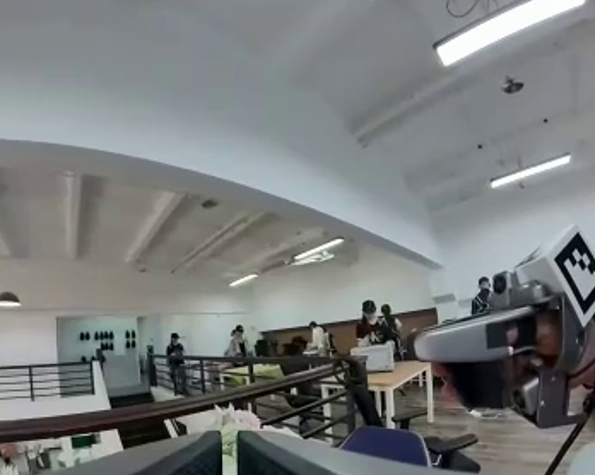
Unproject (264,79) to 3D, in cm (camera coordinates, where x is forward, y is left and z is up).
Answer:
(214.0, 22.3, 136.1)

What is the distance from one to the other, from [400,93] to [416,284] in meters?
3.568

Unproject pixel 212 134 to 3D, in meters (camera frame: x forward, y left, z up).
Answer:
(1.517, 0.482, 0.647)

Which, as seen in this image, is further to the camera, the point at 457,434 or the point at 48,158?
the point at 457,434

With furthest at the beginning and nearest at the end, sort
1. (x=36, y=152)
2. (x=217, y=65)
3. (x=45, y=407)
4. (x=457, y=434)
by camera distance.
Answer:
(x=45, y=407) → (x=457, y=434) → (x=217, y=65) → (x=36, y=152)

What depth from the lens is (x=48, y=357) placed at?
12.114 ft

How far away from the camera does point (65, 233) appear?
12.692ft

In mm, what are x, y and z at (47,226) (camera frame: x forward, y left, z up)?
(3479, 4573, 512)

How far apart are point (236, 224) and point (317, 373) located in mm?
3823

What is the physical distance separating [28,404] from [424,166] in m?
8.904

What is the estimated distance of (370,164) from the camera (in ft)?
10.547

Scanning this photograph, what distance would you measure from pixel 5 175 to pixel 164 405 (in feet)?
13.256

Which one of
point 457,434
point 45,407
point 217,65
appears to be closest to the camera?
point 217,65

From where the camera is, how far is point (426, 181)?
14.217 ft

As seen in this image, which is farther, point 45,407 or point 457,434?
point 45,407

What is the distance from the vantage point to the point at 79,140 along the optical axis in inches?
35.70

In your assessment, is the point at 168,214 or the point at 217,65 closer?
the point at 217,65

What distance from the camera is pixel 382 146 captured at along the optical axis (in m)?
3.416

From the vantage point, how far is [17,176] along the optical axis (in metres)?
2.365

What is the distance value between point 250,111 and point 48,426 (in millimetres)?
2168

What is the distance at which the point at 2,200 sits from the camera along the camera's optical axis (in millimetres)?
2471

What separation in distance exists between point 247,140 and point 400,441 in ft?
6.038

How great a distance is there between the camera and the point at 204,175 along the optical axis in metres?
1.366
